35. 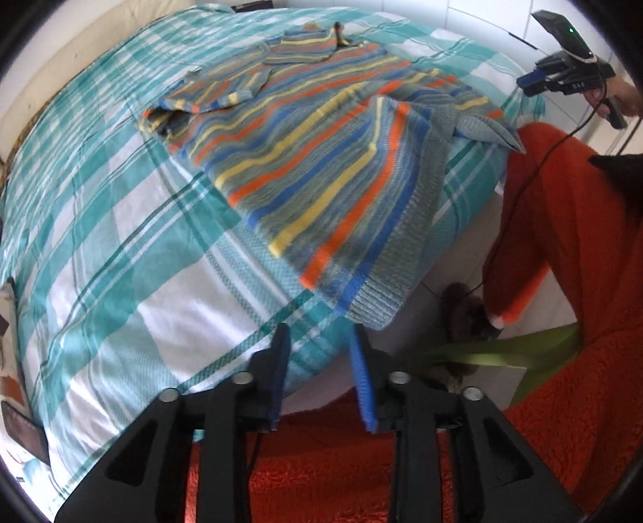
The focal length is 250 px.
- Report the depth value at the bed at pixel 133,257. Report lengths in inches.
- 7.9 in
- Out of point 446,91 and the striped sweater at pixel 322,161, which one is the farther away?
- point 446,91
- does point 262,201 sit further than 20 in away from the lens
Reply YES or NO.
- NO
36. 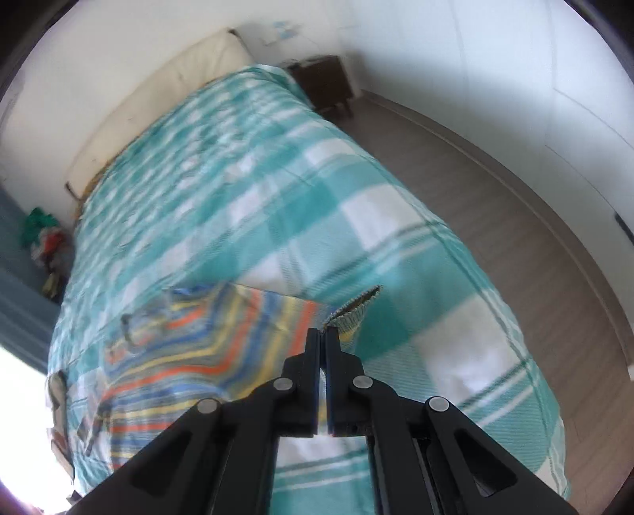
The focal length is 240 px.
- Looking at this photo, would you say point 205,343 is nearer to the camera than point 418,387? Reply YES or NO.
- NO
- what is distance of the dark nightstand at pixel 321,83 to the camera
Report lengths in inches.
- 45.0 in
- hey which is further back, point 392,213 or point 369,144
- point 369,144
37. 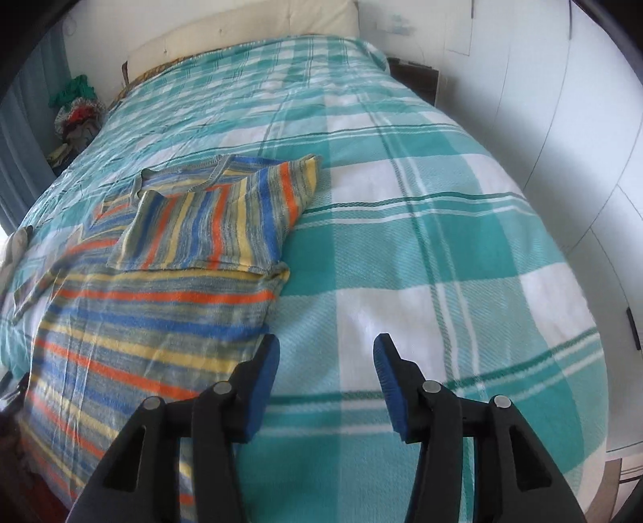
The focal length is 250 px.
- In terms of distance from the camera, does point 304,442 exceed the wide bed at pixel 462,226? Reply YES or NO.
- NO
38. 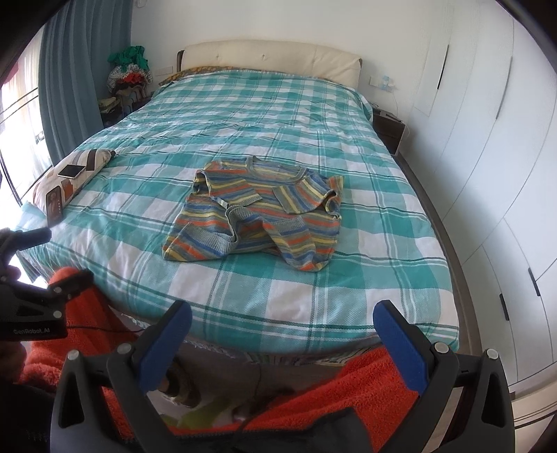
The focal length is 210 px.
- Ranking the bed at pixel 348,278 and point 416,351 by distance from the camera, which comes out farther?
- the bed at pixel 348,278
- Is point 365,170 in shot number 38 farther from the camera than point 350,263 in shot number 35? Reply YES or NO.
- YES
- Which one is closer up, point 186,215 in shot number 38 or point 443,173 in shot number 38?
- point 186,215 in shot number 38
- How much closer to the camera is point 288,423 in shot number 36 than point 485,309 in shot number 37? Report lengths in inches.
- 3.8 in
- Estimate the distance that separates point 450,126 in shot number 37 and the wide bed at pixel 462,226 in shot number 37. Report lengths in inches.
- 9.0 in
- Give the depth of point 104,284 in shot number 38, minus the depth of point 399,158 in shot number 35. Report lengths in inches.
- 5.9 in
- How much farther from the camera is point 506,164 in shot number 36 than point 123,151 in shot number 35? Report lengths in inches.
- 16.5 in
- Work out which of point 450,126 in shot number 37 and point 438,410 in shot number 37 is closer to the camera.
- point 438,410 in shot number 37
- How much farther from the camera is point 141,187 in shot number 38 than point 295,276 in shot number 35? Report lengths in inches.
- 14.5 in
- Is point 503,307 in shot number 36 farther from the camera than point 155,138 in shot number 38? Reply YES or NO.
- NO
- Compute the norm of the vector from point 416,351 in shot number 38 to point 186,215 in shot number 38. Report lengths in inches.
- 19.5 in
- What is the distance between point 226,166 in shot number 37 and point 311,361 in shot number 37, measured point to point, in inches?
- 11.0 in
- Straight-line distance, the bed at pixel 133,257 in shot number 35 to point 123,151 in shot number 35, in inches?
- 9.6 in
